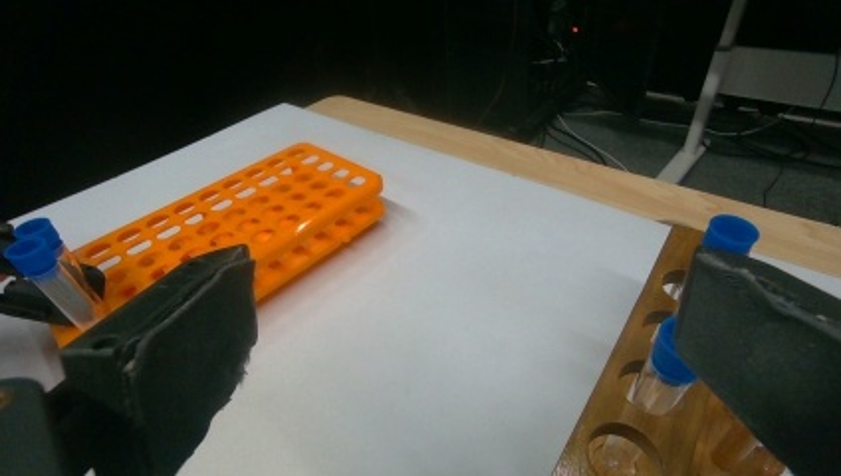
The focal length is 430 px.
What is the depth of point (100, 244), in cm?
32.5
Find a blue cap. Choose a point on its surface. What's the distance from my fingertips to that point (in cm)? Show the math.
Where the fingertips would meet: at (453, 262), depth ≈ 11.2 cm
Blue cap: at (673, 371), depth ≈ 13.1 cm
Ahead = object depth - fingertip depth = 13.1 - 11.2 = 1.9 cm
Right of the fingertips ≈ 6.9 cm
Down from the fingertips ≈ 3.5 cm
Straight-line distance = √(ahead² + right² + down²) = √(1.9² + 6.9² + 3.5²) = 8.0 cm
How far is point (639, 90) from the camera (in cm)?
149.7
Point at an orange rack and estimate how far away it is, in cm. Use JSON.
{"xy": [290, 207], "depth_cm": 34.2}
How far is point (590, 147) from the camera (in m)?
1.705
